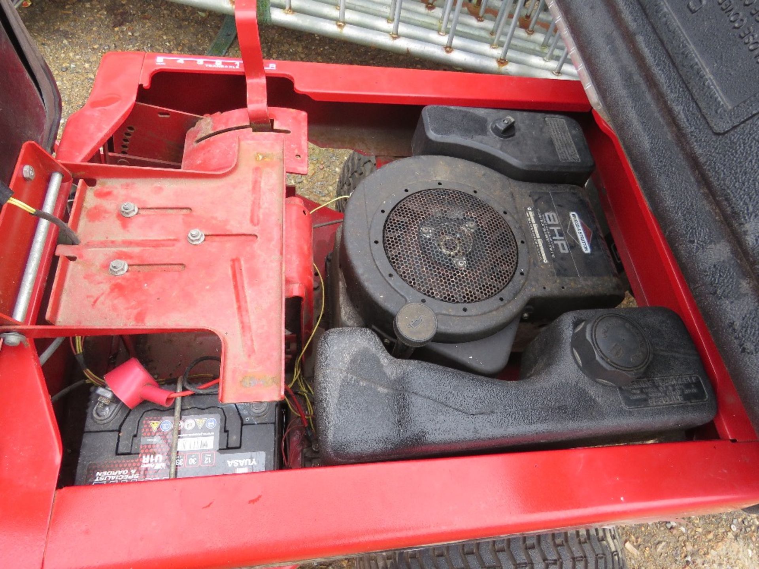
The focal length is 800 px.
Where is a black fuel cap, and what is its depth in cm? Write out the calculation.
Position in the image: (611, 349)
Endpoints: (572, 336), (650, 362)
Apparent span = sqrt((650 - 572)^2 + (362 - 336)^2) = 82 px
Real span ≈ 8.0 cm
Depth = focal length * real span / apparent span = 800 * 8.0 / 82 = 78.0 cm
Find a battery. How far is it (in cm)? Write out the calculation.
Position in the image: (197, 440)
Endpoints: (81, 446), (278, 431)
Apparent span = sqrt((278 - 81)^2 + (446 - 431)^2) = 198 px
Real span ≈ 19.4 cm
Depth = focal length * real span / apparent span = 800 * 19.4 / 198 = 78.4 cm
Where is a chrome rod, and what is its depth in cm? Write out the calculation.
Position in the image: (37, 249)
Endpoints: (17, 319), (58, 172)
Apparent span = sqrt((58 - 17)^2 + (319 - 172)^2) = 153 px
Real span ≈ 14.1 cm
Depth = focal length * real span / apparent span = 800 * 14.1 / 153 = 73.7 cm
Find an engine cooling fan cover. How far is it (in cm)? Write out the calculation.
Position in the image: (436, 246)
Endpoints: (349, 200), (523, 299)
Apparent span = sqrt((523 - 349)^2 + (299 - 200)^2) = 200 px
Real span ≈ 21.3 cm
Depth = focal length * real span / apparent span = 800 * 21.3 / 200 = 85.2 cm
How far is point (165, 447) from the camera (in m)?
0.780
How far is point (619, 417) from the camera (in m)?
0.792
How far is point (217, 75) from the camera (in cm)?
96.2
